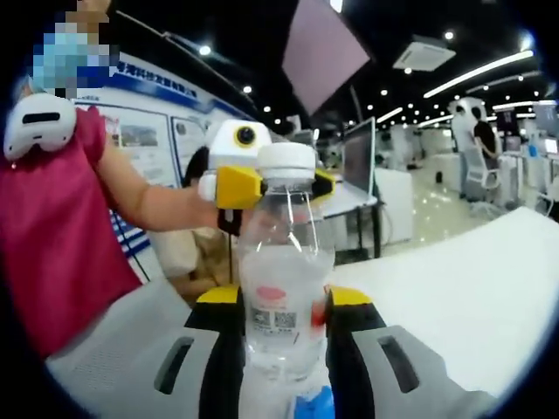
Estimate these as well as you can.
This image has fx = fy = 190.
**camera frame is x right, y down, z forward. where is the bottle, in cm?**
[0.1, 1.6, 8.4]

